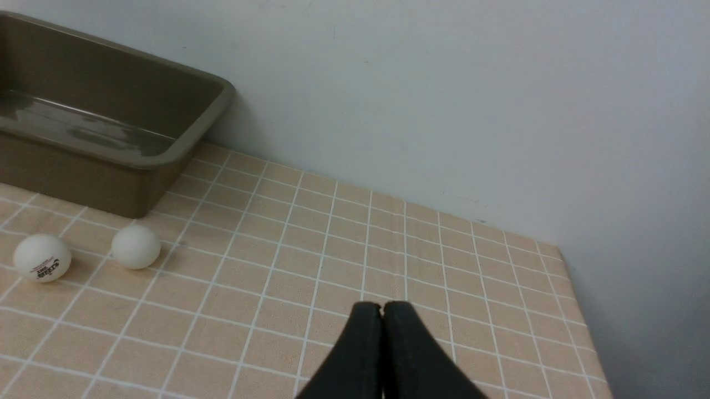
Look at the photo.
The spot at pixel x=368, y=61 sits 58.7 centimeters from the camera.
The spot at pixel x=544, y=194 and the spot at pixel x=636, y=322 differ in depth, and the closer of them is the spot at pixel x=544, y=194.
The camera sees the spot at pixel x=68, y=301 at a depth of 40.9 centimeters.
